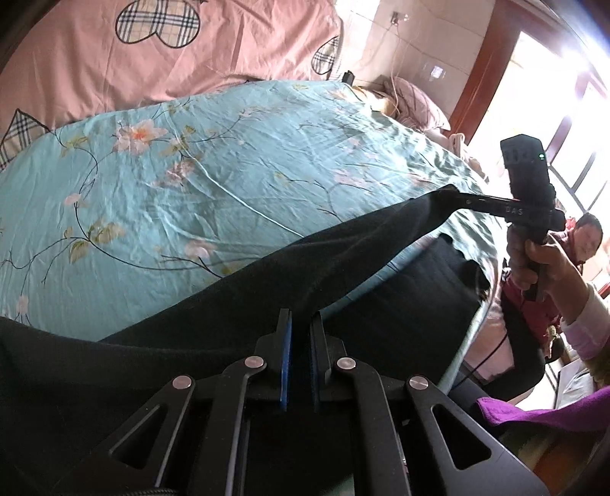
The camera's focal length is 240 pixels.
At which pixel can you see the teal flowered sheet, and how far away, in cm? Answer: [198, 183], 29.3 cm
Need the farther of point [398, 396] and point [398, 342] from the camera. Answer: Point [398, 342].
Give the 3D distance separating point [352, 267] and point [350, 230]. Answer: 3.8 cm
